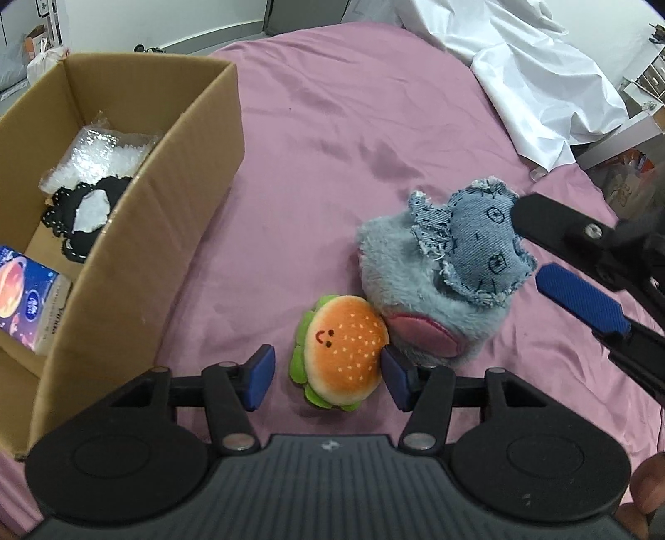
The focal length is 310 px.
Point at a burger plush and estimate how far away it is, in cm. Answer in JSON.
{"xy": [341, 366], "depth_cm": 13.8}
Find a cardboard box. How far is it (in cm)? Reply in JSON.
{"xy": [175, 233], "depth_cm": 12.5}
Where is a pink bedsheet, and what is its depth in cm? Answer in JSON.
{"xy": [333, 137], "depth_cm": 22.8}
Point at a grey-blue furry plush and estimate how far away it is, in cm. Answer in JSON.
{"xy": [432, 299], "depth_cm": 13.3}
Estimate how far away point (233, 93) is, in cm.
13.2
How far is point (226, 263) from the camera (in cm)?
17.8
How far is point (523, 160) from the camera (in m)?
0.302
